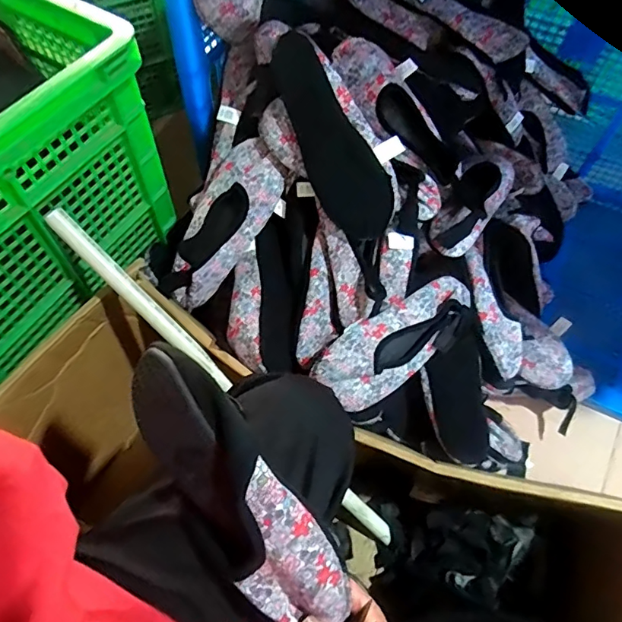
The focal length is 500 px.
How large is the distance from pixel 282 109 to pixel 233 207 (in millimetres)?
145

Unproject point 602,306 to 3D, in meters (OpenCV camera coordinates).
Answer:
(0.590, -0.010, 1.007)

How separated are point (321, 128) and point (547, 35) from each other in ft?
1.981

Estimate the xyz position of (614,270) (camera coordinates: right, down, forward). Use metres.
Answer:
(0.643, -0.086, 1.053)

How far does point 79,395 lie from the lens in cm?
70.0

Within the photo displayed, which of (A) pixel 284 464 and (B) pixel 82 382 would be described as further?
(B) pixel 82 382

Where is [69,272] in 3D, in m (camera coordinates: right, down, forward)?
(-0.320, -0.051, 0.659)

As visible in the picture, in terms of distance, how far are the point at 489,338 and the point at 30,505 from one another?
60.7cm

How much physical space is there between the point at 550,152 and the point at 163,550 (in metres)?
1.022

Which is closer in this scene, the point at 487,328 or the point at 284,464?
the point at 284,464

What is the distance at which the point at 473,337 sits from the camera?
67.3 cm

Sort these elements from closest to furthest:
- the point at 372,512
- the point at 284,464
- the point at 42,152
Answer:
the point at 284,464 < the point at 42,152 < the point at 372,512

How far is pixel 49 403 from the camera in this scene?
65.9 cm

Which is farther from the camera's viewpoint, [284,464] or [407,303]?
[407,303]

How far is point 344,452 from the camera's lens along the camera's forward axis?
49.0 centimetres

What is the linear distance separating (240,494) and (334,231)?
1.340 ft

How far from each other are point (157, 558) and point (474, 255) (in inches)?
22.67

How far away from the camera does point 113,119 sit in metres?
0.596

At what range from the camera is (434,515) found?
0.738m

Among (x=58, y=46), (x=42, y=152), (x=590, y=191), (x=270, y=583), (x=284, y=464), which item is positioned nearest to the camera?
(x=270, y=583)

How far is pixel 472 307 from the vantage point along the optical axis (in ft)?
2.253

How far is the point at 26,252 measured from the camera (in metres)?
0.584

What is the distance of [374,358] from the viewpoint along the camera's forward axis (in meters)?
0.618
